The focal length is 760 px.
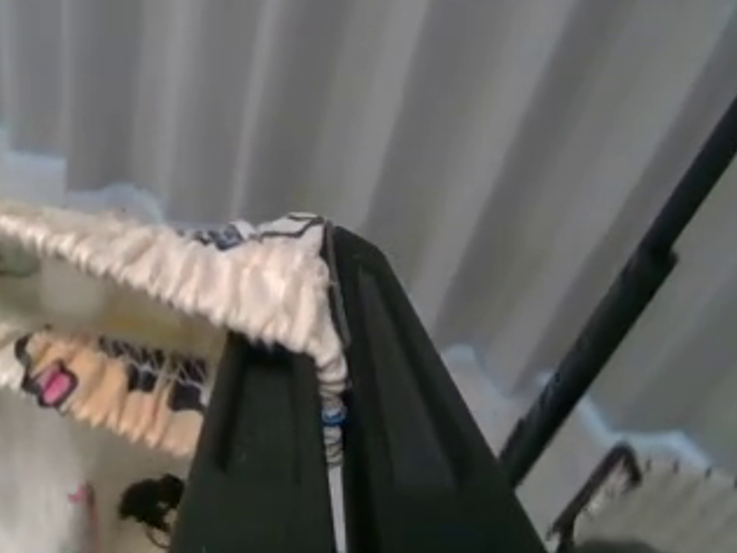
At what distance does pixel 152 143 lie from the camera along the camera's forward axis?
1.520m

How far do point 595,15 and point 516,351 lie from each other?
0.606 meters

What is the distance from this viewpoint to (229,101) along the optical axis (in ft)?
4.591

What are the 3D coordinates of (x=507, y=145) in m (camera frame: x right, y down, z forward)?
(0.209, -0.203, 1.214)

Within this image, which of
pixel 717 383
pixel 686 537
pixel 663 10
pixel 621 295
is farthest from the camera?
pixel 717 383

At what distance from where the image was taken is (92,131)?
1511 mm

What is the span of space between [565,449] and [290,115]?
0.786m

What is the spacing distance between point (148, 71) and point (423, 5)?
57.9 centimetres

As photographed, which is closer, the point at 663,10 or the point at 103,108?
the point at 663,10

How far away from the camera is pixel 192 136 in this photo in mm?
1447

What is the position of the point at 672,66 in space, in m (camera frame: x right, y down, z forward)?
(0.409, -0.287, 1.095)

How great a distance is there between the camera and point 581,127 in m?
1.188

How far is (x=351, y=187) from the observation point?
1.404 m

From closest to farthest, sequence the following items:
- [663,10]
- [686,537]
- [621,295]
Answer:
[621,295] < [686,537] < [663,10]

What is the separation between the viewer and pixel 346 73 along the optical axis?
1.298 meters

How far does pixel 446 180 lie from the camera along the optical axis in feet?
4.404

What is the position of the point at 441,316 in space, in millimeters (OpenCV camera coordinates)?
(129, 74, 1434)

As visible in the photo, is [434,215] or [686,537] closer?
[686,537]

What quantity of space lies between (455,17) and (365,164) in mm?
308

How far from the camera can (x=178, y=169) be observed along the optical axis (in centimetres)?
149.6

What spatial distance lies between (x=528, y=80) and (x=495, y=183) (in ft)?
0.563

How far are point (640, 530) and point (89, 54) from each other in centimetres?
122.7
